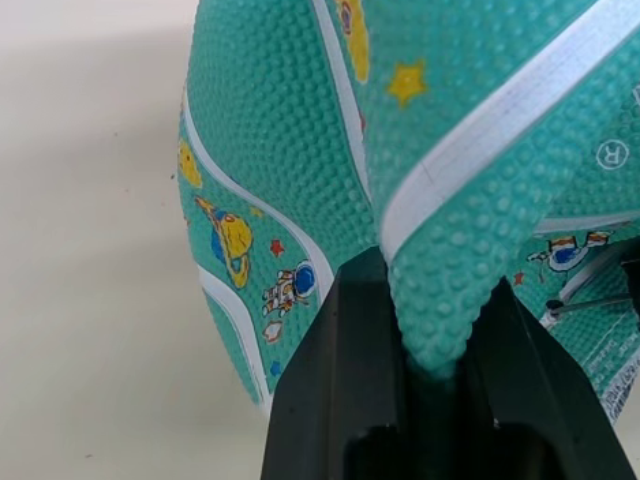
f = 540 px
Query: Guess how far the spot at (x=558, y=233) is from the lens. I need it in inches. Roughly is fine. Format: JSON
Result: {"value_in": 4}
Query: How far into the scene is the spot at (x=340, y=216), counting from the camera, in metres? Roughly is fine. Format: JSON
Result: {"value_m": 0.10}
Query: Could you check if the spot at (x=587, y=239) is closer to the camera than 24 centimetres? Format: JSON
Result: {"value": true}
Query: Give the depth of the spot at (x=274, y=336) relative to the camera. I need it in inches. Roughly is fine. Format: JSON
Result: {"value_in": 5}
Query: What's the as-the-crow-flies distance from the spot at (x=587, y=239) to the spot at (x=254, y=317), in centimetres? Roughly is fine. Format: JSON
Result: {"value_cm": 8}
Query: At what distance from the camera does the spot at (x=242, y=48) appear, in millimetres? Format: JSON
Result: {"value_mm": 99}
